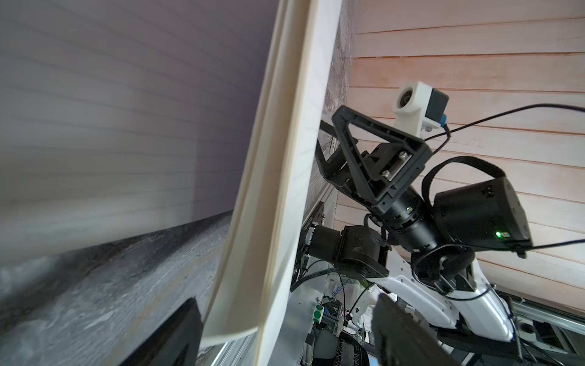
**Question:** From the camera's point of view, is the point at column 203, row 152 more than 30 centimetres away? True or false?
**Answer:** False

**Question:** Please compute the straight-line distance between the point at column 199, row 138 and the point at column 367, row 93.
**Answer:** 55.3 centimetres

**Question:** Depth reading at the point at column 367, row 93?
**Answer:** 56.2 centimetres

